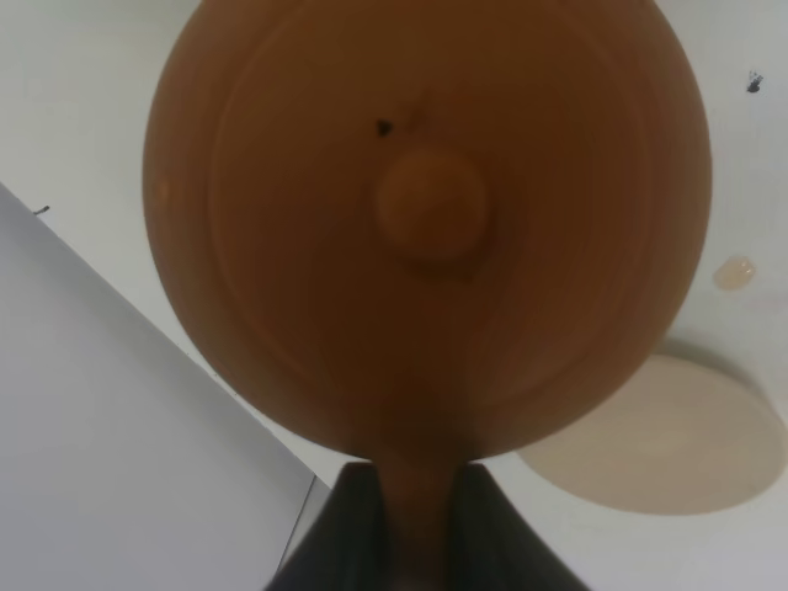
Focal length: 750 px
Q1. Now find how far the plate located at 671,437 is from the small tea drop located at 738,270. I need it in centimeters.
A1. 7.5 centimeters

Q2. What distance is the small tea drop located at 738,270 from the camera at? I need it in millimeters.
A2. 222 millimeters

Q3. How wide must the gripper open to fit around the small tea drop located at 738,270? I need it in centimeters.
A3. 1.2 centimeters

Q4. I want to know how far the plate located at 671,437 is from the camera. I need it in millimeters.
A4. 270 millimeters

